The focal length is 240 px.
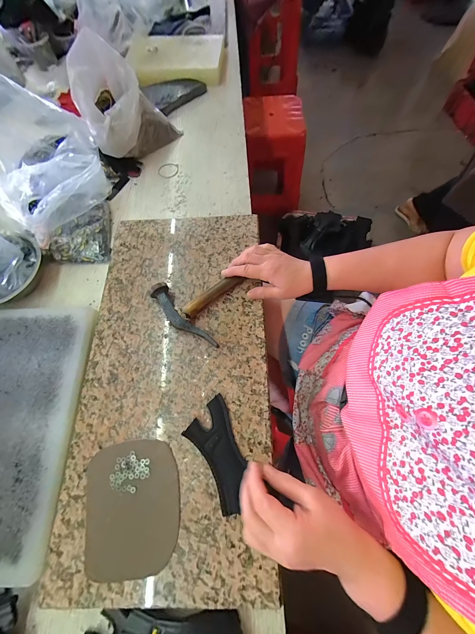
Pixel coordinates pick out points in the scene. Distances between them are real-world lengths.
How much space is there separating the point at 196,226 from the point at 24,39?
0.882 m

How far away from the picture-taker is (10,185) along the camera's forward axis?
45.9 cm

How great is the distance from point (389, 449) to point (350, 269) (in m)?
0.260

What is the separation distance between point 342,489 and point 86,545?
1.176ft

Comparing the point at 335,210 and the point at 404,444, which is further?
the point at 335,210

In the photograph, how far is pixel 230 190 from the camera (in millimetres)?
565

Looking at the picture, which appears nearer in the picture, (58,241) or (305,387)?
(305,387)

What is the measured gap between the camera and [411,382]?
0.206 metres

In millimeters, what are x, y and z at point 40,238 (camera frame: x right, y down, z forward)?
(-379, -150, 453)

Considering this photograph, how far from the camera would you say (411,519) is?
193 millimetres

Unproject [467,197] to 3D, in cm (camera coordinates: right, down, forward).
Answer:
(92.4, -48.2, 94.7)

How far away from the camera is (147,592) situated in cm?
28.8

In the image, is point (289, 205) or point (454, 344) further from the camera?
point (289, 205)

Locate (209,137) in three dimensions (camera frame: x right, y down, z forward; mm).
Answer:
(-75, -482, 632)

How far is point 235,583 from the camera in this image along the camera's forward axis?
287 millimetres

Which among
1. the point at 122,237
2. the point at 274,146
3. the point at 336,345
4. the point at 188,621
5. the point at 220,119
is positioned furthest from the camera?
the point at 274,146

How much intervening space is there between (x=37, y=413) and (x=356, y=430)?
450 mm

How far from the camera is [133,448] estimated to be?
34.1 cm

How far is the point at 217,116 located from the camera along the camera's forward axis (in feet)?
2.136

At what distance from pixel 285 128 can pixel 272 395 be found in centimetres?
123.1

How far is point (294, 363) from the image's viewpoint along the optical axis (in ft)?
1.712

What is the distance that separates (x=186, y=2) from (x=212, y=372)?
52.93 inches

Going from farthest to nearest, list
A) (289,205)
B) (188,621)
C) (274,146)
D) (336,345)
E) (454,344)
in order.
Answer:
(289,205) > (274,146) > (336,345) > (188,621) > (454,344)
